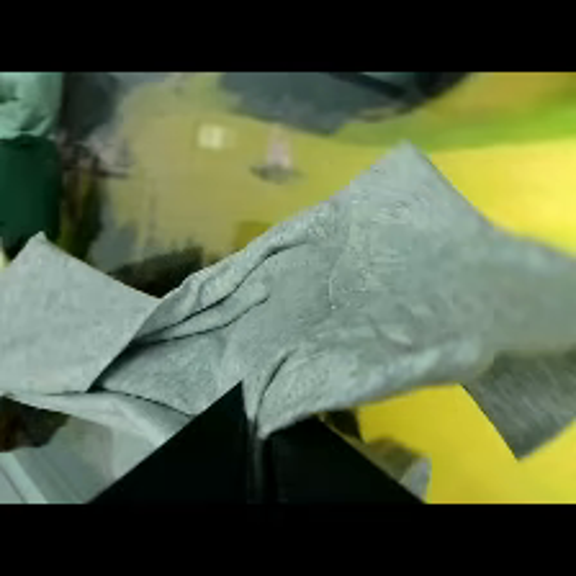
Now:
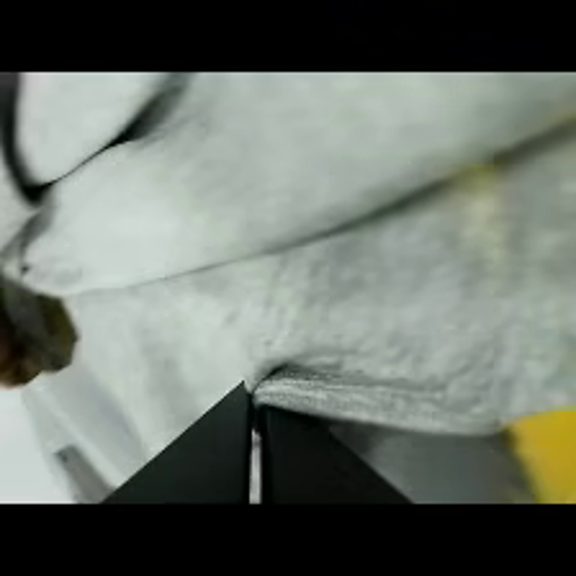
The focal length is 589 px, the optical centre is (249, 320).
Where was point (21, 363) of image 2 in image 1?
[17, 433]
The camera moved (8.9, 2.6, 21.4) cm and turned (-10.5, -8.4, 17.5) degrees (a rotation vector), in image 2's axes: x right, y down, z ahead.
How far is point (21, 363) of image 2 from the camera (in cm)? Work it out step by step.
Same point in image 1: (17, 433)
Lens distortion: small
With the camera's turn undone = (17, 433) rotated by (10.5, 8.4, -17.5) degrees = (141, 370)
Parallax in x = 141 - 21 = 120 px
Pixels from centre = 141 - 249 = -108 px
Depth = (focal length * move right - pixels from centre * move ahead) / parallax = (589 * 8.9 - (-108) * 21.4) / 120 = (5242.1 - (-2311.2)) / 120 = 7553.3 / 120 = 62.9 cm
